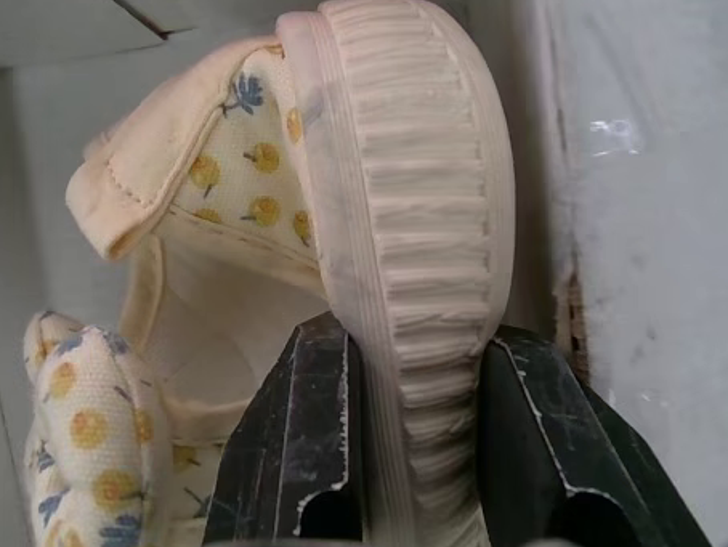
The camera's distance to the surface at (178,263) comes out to 121 millimeters.
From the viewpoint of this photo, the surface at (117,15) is 151 millimeters away.
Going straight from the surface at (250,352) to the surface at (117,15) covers 88 millimeters.
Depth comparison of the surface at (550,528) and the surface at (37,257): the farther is the surface at (37,257).
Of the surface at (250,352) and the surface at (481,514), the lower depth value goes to the surface at (481,514).
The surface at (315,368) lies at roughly 74 millimeters from the camera.
